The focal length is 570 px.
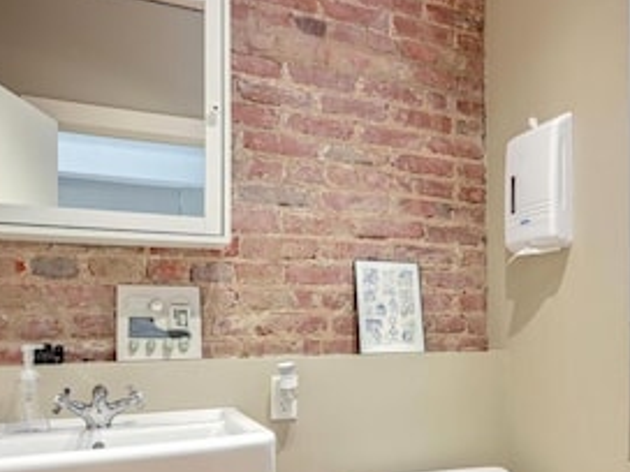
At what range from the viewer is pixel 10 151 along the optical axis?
1586 millimetres

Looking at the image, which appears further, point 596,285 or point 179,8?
point 179,8

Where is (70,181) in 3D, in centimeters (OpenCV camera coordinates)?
(-61, -12, 161)

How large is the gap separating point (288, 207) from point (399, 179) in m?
0.40

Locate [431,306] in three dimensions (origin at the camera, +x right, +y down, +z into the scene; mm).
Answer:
(410, 253, 1892)

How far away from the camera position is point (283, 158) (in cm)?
181

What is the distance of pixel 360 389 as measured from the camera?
1.69 metres

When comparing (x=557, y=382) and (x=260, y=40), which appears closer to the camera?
(x=557, y=382)

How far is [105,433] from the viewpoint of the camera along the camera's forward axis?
4.60 feet

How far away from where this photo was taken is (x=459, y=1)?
2.12 meters

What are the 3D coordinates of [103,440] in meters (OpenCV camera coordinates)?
(-0.50, 0.50, 1.37)

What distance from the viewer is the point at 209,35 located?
1.75 metres

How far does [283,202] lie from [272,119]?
25 cm

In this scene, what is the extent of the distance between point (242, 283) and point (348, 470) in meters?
0.65

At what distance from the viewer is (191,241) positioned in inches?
64.2

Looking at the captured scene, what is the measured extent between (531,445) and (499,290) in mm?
538

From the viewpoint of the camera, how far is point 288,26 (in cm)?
189

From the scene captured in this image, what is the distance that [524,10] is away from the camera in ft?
6.26

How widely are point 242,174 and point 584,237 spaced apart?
39.6 inches

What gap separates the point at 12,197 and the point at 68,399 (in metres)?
0.52
